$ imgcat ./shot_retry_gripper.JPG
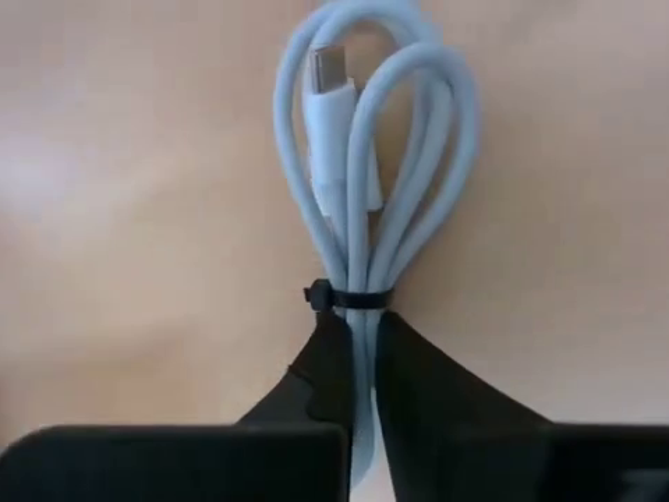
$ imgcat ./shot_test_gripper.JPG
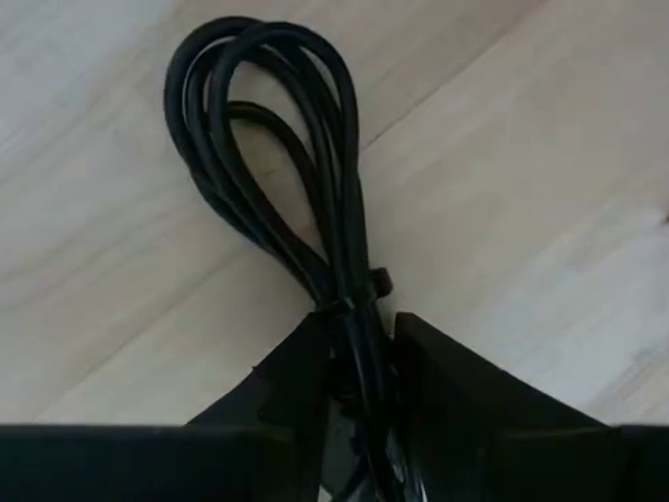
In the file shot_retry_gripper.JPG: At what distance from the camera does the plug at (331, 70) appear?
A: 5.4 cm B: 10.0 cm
B: 10.0 cm
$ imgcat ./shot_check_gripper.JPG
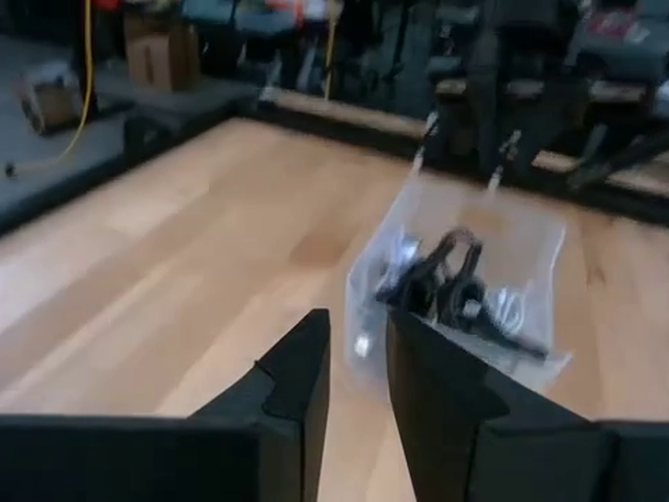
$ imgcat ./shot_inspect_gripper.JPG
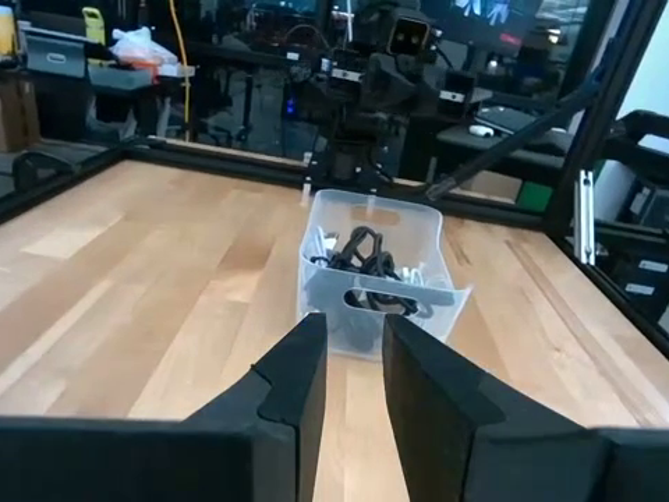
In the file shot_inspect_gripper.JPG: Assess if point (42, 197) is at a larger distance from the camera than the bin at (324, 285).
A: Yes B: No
A: Yes
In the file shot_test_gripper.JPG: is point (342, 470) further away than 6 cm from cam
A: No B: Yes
B: Yes
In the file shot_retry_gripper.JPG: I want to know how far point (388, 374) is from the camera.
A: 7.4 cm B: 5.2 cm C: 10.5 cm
A: 7.4 cm
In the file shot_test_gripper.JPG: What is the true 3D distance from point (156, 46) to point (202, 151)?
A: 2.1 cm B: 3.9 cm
A: 2.1 cm
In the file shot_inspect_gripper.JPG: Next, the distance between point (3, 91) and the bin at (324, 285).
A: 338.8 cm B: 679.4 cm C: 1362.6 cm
A: 338.8 cm
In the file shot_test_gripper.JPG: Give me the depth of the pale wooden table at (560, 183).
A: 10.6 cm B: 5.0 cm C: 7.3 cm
A: 10.6 cm
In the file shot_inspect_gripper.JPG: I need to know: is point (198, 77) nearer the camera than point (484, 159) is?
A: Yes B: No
B: No
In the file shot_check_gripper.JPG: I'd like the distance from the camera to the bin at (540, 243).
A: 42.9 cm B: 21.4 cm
A: 42.9 cm
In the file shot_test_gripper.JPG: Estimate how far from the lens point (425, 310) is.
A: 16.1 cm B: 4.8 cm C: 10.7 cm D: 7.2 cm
C: 10.7 cm
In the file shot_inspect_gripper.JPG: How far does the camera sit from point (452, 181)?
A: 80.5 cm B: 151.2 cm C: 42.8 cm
A: 80.5 cm
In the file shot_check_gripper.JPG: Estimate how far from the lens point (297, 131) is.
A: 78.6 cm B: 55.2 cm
A: 78.6 cm
